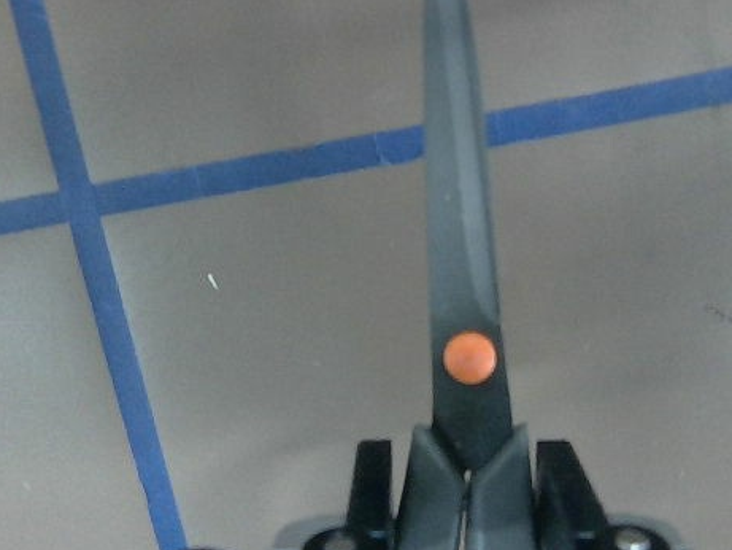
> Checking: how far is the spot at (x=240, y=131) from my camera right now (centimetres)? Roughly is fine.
23
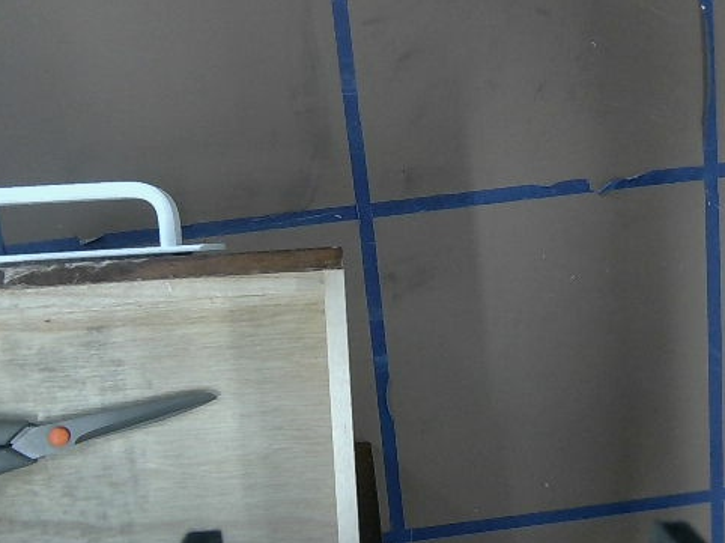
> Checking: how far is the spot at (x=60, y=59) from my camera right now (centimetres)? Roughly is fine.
45
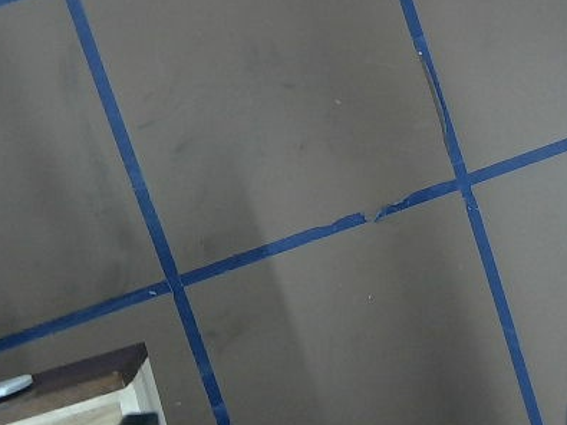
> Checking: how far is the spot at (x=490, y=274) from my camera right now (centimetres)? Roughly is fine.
53
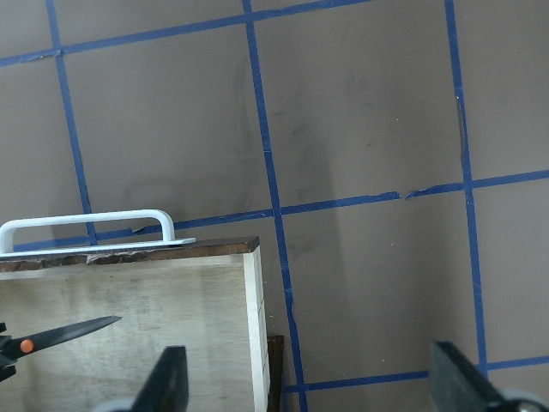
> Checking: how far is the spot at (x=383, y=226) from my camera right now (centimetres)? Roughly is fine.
50
